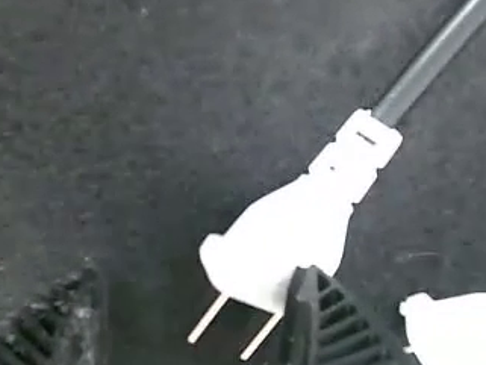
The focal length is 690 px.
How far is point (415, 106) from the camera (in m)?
0.12
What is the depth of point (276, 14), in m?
0.11
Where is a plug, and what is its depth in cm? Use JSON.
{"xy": [297, 227], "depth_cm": 12.4}
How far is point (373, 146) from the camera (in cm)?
12.0
